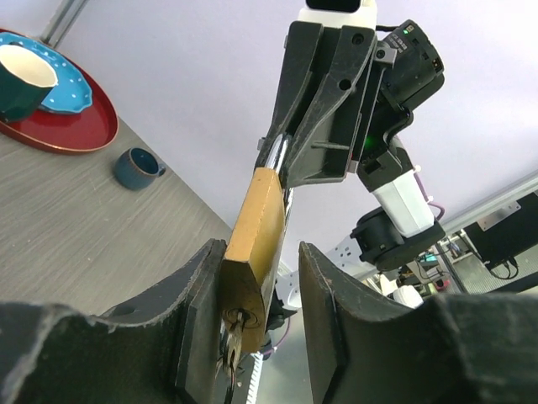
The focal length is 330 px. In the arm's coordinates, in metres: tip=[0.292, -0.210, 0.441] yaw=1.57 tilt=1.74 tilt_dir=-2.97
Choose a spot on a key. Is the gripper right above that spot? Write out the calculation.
Key: pixel (229, 337)
Where the gripper would land: (262, 244)
Error right in the image: about 0.013 m, after correcting for the viewing angle (in raw pixels, the point is left of the landing spot)
Error up in the image: about -0.026 m
Image right, in the arm's axes = (cos(yaw), sin(yaw)) = (cos(1.57), sin(1.57)) = (0.001, 1.000)
Image up, in the arm's axes = (-sin(yaw), cos(yaw)) = (-1.000, 0.001)
Move = error right * image right + error up * image up = 0.013 * (0.001, 1.000) + (-0.026) * (-1.000, 0.001) = (0.026, 0.013) m
New position = tip + move = (0.292, -0.210) + (0.026, 0.013) = (0.318, -0.197) m
Length of the move = sqrt(0.026^2 + 0.013^2) = 0.029 m
Lined up (within 0.02 m)? 0.029 >= 0.02, so no
